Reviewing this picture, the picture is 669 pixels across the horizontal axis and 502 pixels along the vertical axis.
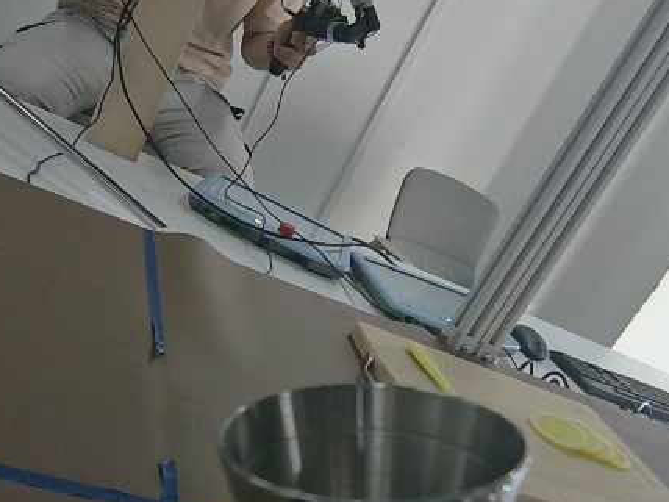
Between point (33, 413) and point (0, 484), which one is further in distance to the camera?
point (33, 413)

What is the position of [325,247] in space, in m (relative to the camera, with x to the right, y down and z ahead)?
(-0.016, -0.005, 1.294)

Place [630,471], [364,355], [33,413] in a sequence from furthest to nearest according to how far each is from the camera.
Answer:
[630,471] → [364,355] → [33,413]

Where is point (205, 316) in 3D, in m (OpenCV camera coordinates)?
(-0.108, 0.055, 0.605)

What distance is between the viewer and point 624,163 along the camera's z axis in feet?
2.606

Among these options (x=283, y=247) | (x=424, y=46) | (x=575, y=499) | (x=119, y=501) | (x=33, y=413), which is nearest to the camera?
(x=119, y=501)

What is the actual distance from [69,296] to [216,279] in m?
0.185

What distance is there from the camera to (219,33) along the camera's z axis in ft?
5.696

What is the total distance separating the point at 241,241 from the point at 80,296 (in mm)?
669

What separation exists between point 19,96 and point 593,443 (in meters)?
1.155

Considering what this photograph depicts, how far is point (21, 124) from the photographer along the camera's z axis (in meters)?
1.173

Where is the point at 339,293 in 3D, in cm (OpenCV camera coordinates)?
(0.9, 7.0, 119.7)

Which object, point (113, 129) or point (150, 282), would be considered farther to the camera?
point (113, 129)

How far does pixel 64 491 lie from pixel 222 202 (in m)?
0.911

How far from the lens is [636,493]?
0.682 meters

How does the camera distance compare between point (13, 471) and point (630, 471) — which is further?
point (630, 471)

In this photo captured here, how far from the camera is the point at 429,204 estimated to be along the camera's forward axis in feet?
8.134

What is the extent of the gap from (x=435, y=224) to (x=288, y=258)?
1.374m

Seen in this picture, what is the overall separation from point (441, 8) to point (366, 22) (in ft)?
4.775

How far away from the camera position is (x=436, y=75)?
2812 millimetres

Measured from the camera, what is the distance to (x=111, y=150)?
127.1cm

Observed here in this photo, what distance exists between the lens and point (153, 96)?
1.262 m

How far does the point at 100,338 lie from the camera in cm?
49.0
